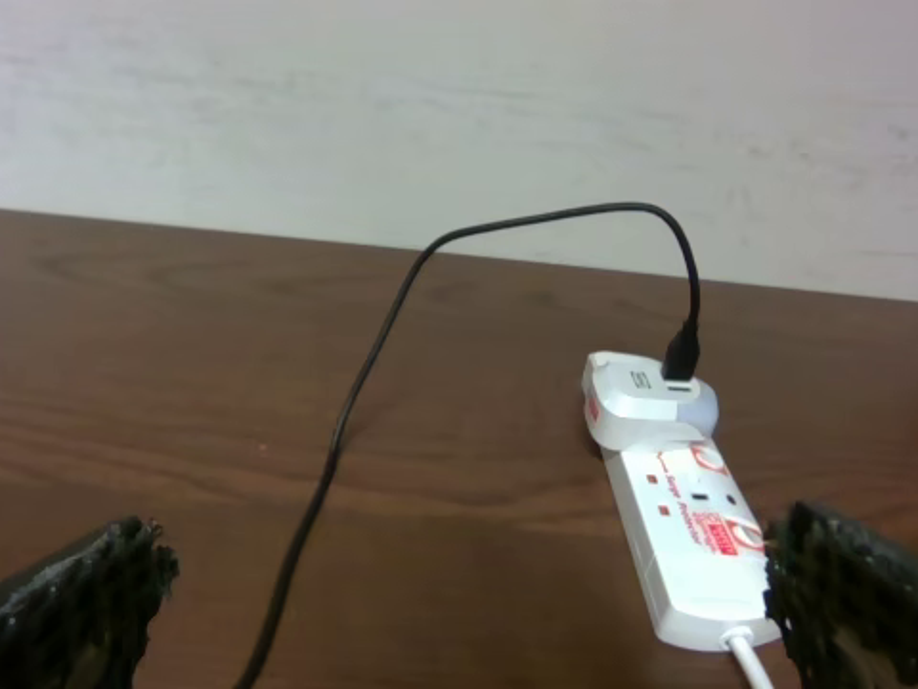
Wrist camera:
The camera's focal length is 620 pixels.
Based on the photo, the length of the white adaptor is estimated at 6.1 inches.
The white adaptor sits 13.0 inches from the camera.
